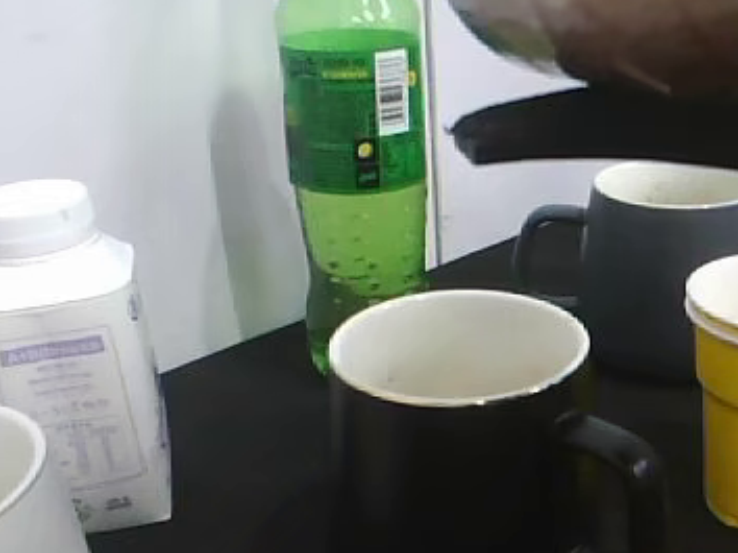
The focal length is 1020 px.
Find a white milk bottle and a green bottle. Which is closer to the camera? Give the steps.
White milk bottle: at (61, 349), depth ≈ 34.3 cm
Green bottle: at (347, 119), depth ≈ 42.2 cm
Depths: 34.3 < 42.2
Closer to the camera: white milk bottle
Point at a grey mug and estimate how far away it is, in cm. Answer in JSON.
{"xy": [663, 255], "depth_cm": 44.6}
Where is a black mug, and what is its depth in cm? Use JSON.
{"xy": [455, 453], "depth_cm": 28.6}
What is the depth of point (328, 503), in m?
0.385
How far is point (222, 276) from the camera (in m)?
0.507
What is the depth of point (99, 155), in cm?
44.7
